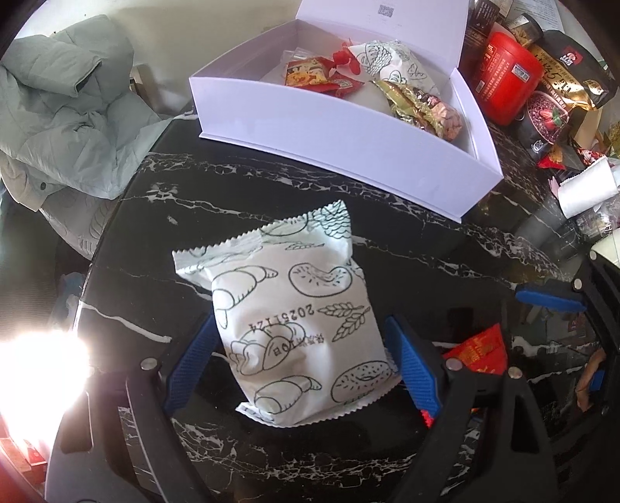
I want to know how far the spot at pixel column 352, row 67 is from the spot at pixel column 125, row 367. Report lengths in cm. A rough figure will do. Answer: 36 cm
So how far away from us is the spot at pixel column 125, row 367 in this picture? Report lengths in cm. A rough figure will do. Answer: Looks like 10 cm.
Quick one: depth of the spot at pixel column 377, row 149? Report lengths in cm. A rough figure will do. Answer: Approximately 14 cm.
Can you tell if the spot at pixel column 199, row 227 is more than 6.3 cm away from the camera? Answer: Yes
